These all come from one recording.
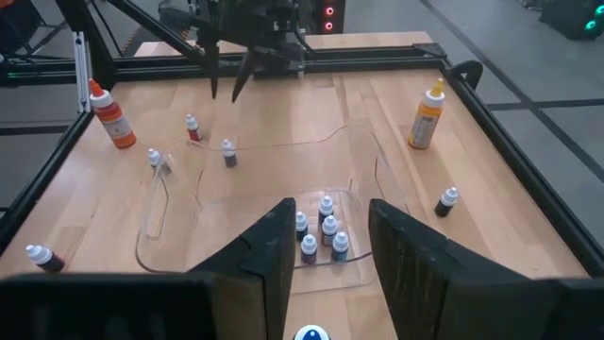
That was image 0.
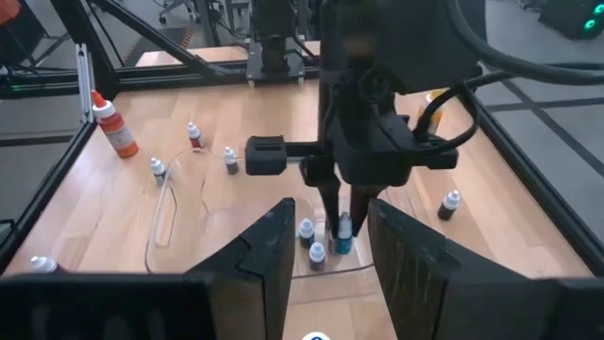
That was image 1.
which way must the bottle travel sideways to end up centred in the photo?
right
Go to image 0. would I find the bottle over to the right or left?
right
